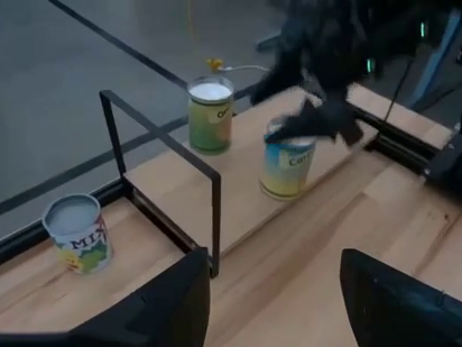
Operator: Would a 2 cm slot accommodate the can @ column 72, row 220 widthwise?
Robot: no
Operator: How long is it, the can @ column 72, row 220 (cm)? Leave out the unit.
Robot: 9.9
Operator: For this image, determine the depth of the can @ column 72, row 220. Report lengths in cm. Leave out the unit.
Robot: 42.4
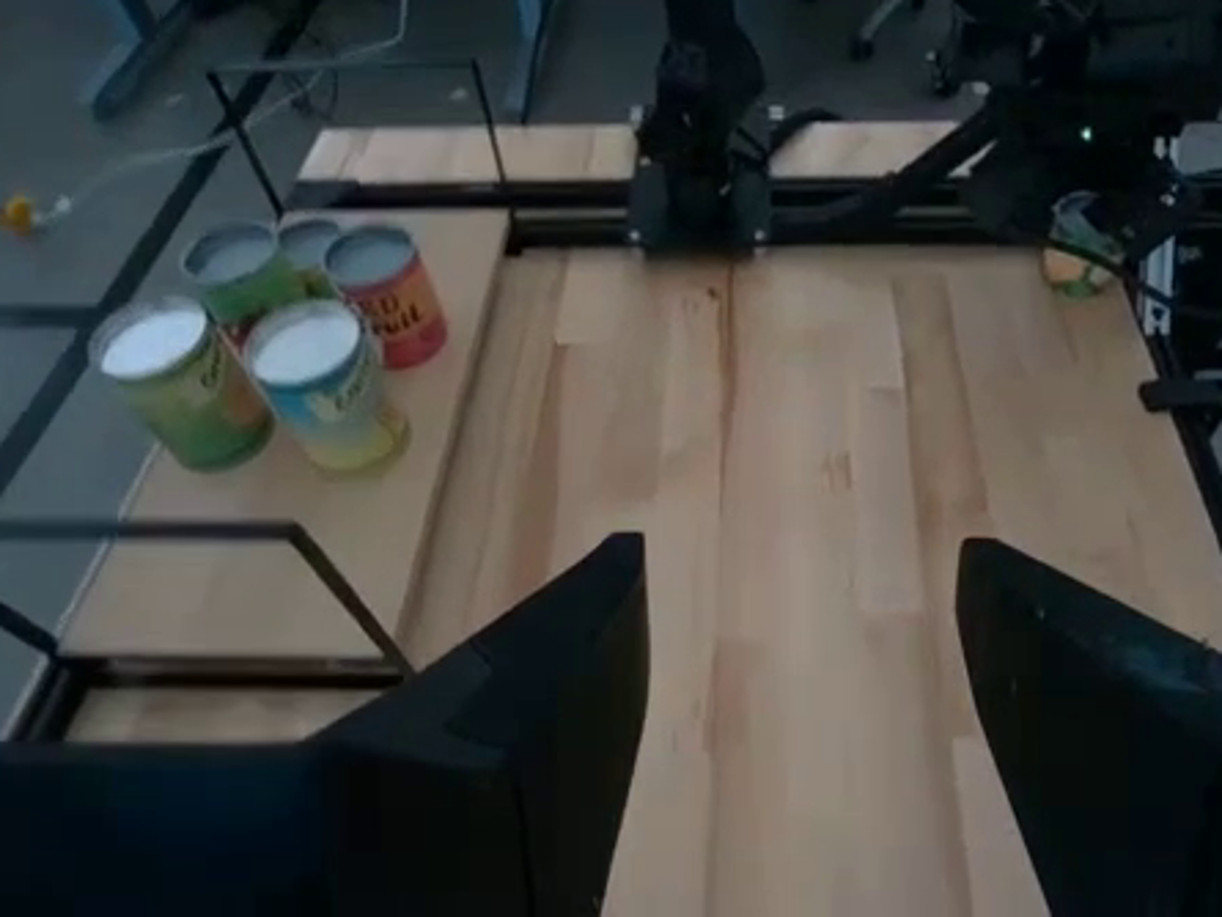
Operator: For this image, determine the depth of the can @ column 157, row 350. Report lengths in cm. Leave out the unit.
Robot: 53.1
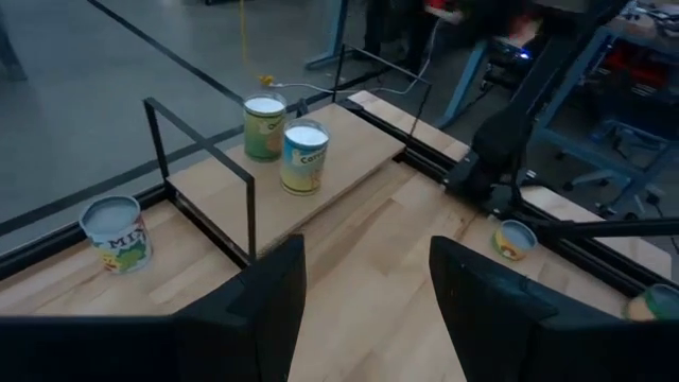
Operator: For this image, determine the depth of the can @ column 111, row 223. Report lengths in cm. Leave out the unit.
Robot: 41.1
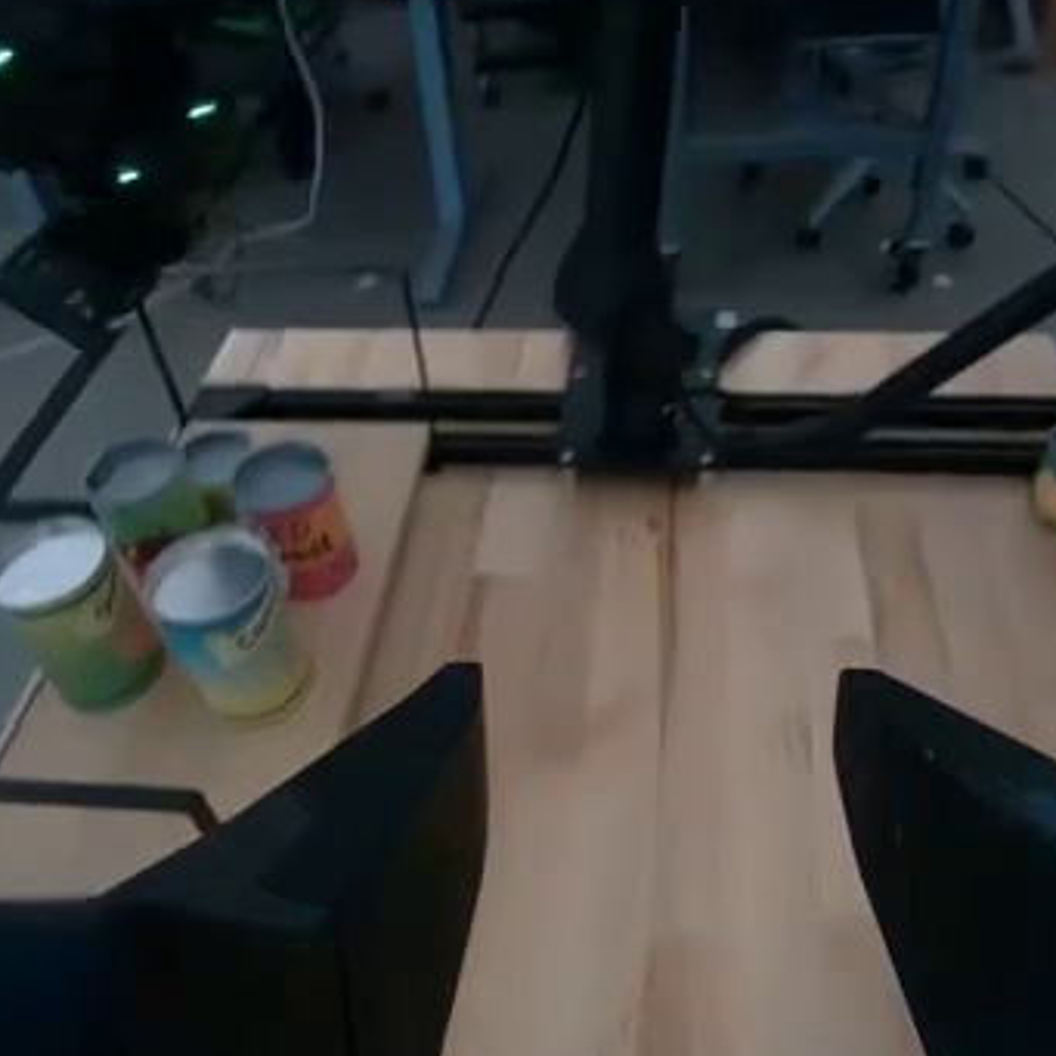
Operator: For this image, determine the depth of the can @ column 57, row 583. Report lengths in cm. Leave out the unit.
Robot: 54.8
